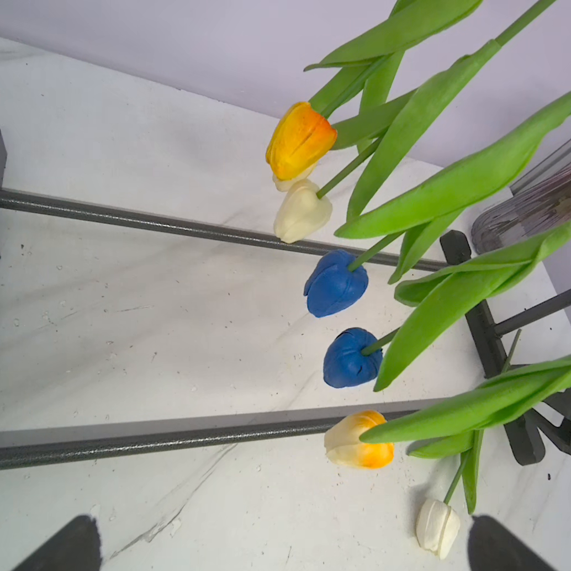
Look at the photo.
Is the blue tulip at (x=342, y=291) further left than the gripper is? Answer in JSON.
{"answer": false}
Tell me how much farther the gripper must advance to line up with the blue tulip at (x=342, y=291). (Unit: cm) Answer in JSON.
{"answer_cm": 16.5}
